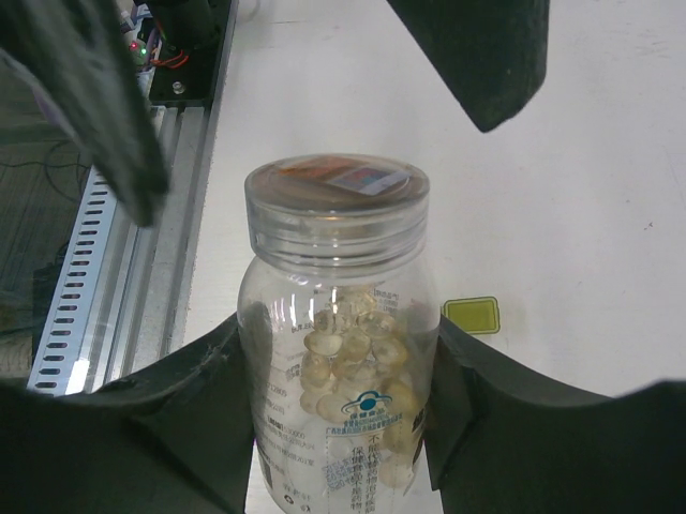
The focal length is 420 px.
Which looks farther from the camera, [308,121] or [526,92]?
[308,121]

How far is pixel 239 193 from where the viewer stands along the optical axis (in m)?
0.403

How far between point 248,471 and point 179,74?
0.466 metres

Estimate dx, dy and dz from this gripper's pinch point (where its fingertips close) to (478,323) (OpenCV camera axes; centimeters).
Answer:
(10.2, 3.0, 16.3)

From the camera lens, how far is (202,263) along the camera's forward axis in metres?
0.375

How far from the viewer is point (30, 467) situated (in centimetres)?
4.1

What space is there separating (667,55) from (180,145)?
0.529 meters

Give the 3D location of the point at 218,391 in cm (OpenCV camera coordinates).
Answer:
(-2.7, 2.8, 8.8)

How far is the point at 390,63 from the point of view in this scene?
45.9cm

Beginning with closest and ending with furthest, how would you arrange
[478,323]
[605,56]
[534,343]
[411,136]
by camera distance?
[478,323] < [534,343] < [411,136] < [605,56]

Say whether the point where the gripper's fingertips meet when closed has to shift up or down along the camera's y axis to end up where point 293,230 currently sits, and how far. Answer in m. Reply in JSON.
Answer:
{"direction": "up", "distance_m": 0.023}

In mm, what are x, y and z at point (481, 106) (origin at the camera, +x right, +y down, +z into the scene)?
(31, -34, 92)

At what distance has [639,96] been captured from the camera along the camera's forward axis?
425 mm

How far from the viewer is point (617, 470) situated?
0.044 m

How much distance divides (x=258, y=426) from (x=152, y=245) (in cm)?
32.9

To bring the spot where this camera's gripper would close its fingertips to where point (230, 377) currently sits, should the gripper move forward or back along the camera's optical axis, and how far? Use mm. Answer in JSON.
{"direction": "back", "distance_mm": 51}

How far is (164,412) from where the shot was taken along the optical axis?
0.062 meters

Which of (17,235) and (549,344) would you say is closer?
(549,344)

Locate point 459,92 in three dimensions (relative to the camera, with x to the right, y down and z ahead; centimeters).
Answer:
(2.6, -3.9, 9.6)

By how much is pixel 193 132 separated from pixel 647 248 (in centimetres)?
45.0

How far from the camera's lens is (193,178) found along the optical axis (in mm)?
417

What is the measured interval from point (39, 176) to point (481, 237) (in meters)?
0.929

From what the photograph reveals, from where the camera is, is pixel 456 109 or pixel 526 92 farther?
pixel 456 109

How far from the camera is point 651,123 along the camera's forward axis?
41.1cm

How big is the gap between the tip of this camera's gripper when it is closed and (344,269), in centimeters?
7.0

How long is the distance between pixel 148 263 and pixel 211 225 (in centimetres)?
6.7

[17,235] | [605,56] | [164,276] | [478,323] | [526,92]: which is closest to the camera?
[526,92]
